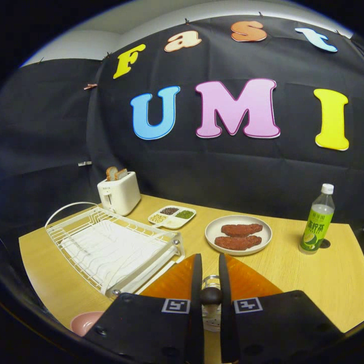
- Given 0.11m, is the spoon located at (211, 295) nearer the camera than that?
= yes
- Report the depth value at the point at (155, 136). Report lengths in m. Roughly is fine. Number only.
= 0.77
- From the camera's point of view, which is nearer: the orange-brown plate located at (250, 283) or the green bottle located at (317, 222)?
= orange-brown plate
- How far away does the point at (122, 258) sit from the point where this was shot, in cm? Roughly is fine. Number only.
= 39
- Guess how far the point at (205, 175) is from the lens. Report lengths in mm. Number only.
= 695
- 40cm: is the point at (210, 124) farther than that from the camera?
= yes
